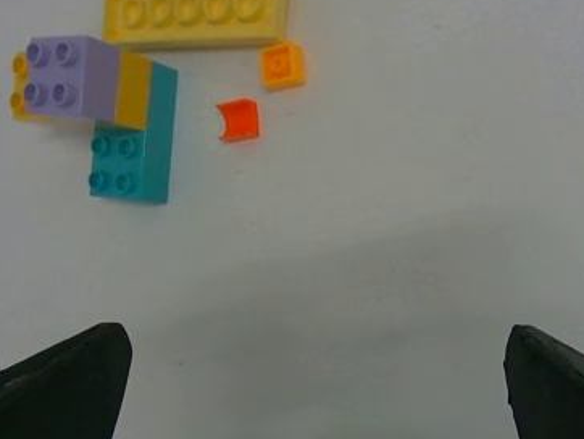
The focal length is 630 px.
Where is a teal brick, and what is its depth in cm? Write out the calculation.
Pixel: (131, 162)
Endpoints: (95, 128), (172, 135)
Apparent span = √((172 - 95)² + (135 - 128)²) = 77 px
Real span ≈ 3.5 cm
Distance from the camera = focal length · real span / apparent span = 630 · 3.5 / 77 = 28.6 cm
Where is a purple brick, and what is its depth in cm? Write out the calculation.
Pixel: (73, 70)
Endpoints: (29, 75), (116, 81)
Apparent span = √((116 - 29)² + (81 - 75)²) = 87 px
Real span ≈ 3.5 cm
Distance from the camera = focal length · real span / apparent span = 630 · 3.5 / 87 = 25.3 cm
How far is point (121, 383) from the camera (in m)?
0.149
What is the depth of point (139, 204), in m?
0.308
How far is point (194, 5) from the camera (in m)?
0.282
